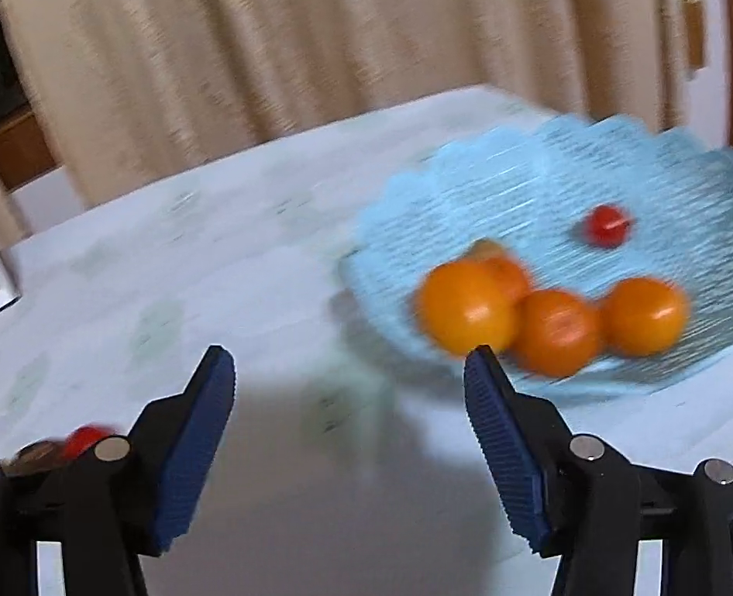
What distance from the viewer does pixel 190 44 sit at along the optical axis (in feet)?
2.108

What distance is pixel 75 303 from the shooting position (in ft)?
1.225

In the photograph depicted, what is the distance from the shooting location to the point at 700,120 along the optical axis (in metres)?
1.028

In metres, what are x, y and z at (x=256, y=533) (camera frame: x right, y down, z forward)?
(-0.044, 0.099, 0.178)

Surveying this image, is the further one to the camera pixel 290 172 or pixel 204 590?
pixel 290 172

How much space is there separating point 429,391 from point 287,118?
550mm

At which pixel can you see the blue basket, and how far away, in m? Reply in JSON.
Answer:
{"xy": [698, 192], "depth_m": 0.218}

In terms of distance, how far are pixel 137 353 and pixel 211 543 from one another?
16.2 cm

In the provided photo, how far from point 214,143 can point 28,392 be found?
1.859 feet

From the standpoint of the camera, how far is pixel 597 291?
230mm

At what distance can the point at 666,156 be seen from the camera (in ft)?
0.775

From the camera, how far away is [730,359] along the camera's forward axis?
172mm

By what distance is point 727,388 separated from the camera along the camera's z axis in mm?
162

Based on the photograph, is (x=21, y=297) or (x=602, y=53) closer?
(x=21, y=297)

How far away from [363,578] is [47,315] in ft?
1.222

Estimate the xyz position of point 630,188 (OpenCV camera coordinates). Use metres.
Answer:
(0.164, -0.062, 0.257)

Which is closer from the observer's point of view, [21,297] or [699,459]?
[699,459]

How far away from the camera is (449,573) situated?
5.83 inches
